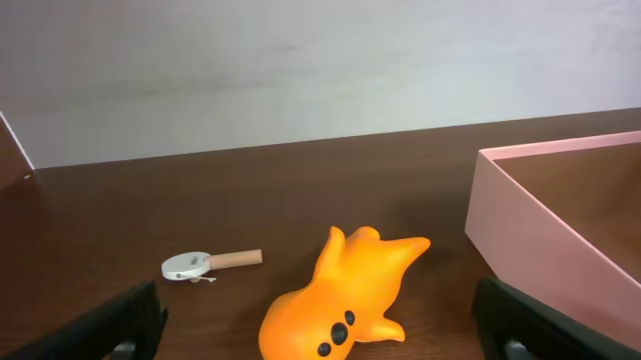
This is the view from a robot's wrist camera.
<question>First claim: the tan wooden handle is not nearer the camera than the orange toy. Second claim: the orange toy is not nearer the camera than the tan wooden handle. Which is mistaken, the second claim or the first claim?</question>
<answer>The second claim.</answer>
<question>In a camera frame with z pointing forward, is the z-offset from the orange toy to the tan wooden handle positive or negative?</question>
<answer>Positive.</answer>
